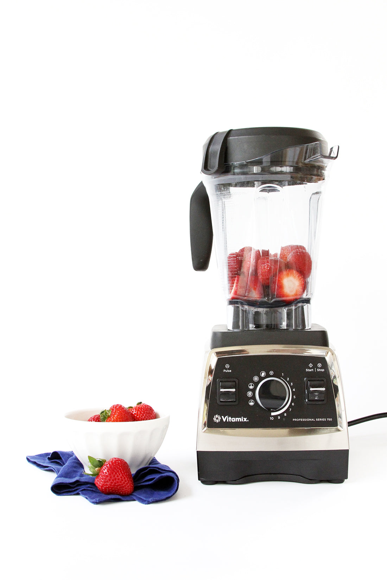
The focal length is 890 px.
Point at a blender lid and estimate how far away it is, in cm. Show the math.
Location: (256, 145)
Endpoints: (203, 154), (322, 135)
Size in pixels = sqrt((322 - 203)^2 + (154 - 135)^2) = 121 px
True size ≈ 15.0 cm
Distance = focal length * true size / size in pixels = 890 * 15.0 / 121 = 110.3 cm
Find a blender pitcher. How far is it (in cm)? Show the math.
Location: (261, 221)
Endpoints: (261, 127), (261, 327)
Size in pixels = 327 - 127 = 200 px
True size ≈ 26.5 cm
Distance = focal length * true size / size in pixels = 890 * 26.5 / 200 = 117.9 cm
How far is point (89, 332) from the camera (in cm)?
155.0
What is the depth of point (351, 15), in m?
1.550
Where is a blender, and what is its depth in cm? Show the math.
Location: (268, 313)
Endpoints: (259, 127), (274, 478)
Size in pixels = sqrt((274 - 259)^2 + (478 - 127)^2) = 351 px
True size ≈ 43.9 cm
Distance = focal length * true size / size in pixels = 890 * 43.9 / 351 = 111.3 cm
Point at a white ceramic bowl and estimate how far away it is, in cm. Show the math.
Location: (115, 438)
Endpoints: (66, 433), (161, 441)
Size in pixels = sqrt((161 - 66)^2 + (441 - 433)^2) = 95 px
True size ≈ 11.6 cm
Distance = focal length * true size / size in pixels = 890 * 11.6 / 95 = 108.7 cm
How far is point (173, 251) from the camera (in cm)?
154.3
